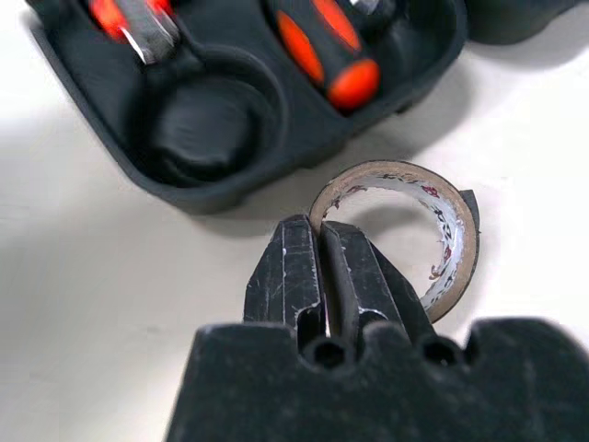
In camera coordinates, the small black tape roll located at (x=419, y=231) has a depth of 138 millimetres.
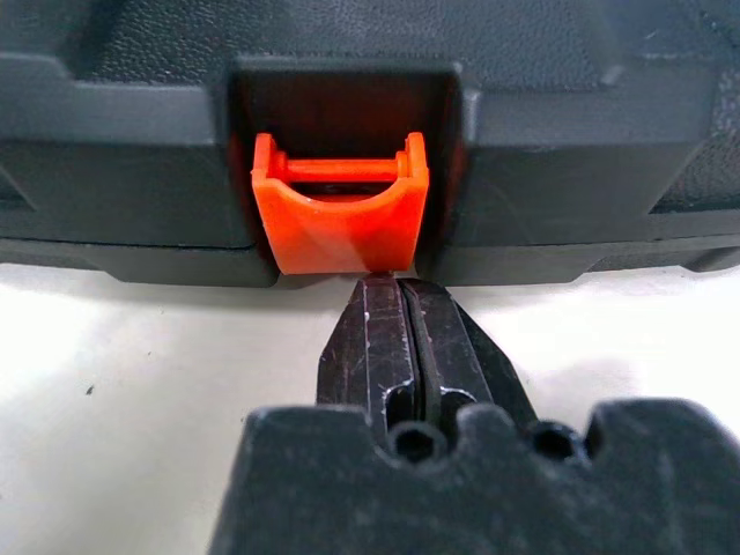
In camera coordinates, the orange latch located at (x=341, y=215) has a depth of 70 millimetres.
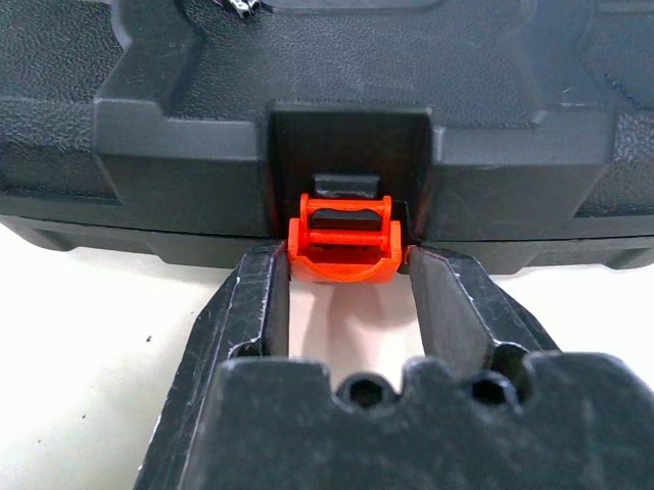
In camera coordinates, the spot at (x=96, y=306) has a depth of 122 millimetres.
